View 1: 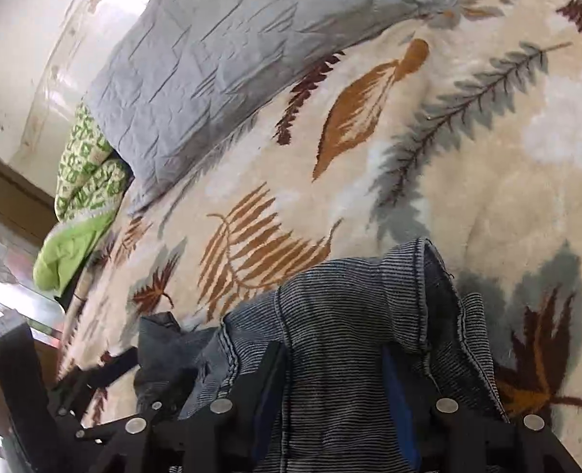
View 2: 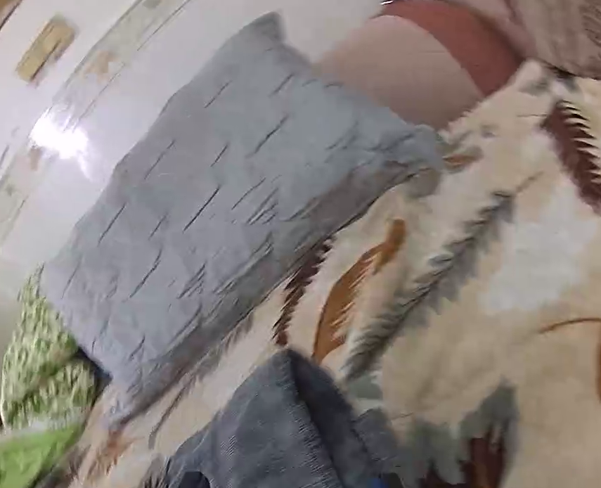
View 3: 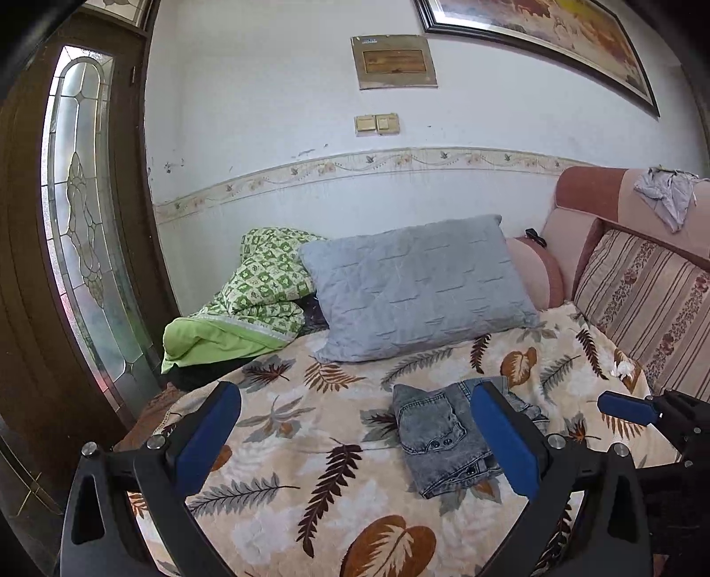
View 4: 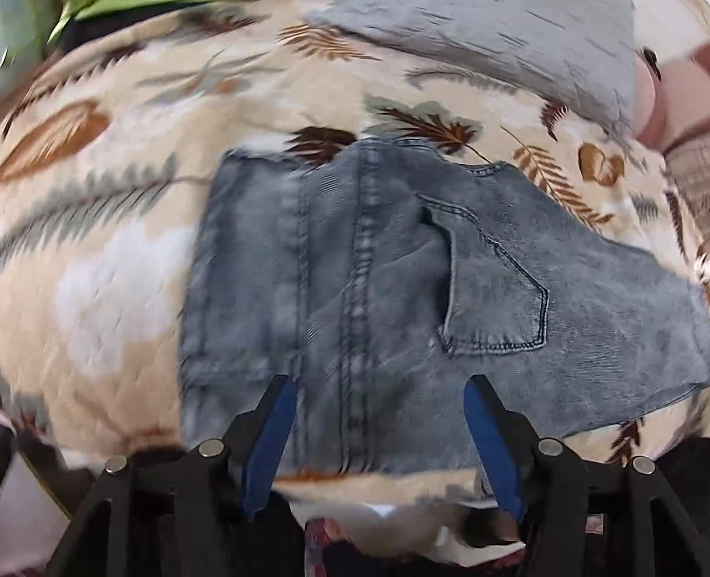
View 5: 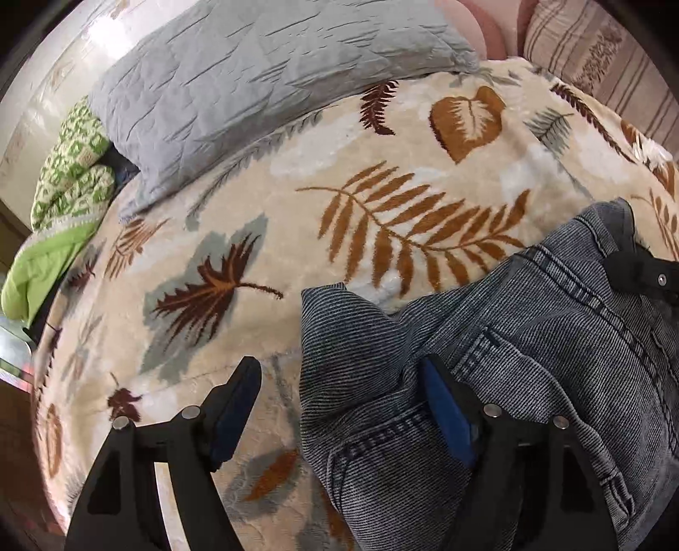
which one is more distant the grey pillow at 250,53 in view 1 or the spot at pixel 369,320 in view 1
The grey pillow at 250,53 in view 1 is more distant.
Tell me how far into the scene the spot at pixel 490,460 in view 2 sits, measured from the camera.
Close to 18.8 cm.
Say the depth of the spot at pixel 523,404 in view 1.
7.9 cm or so.
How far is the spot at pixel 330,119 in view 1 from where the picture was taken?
It's about 27.9 cm away.
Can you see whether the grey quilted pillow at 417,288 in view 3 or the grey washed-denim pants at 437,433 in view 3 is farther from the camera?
It's the grey quilted pillow.
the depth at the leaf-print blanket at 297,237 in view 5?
19.5 cm.
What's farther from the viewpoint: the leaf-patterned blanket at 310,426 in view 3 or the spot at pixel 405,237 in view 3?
The spot at pixel 405,237 in view 3 lies farther out.
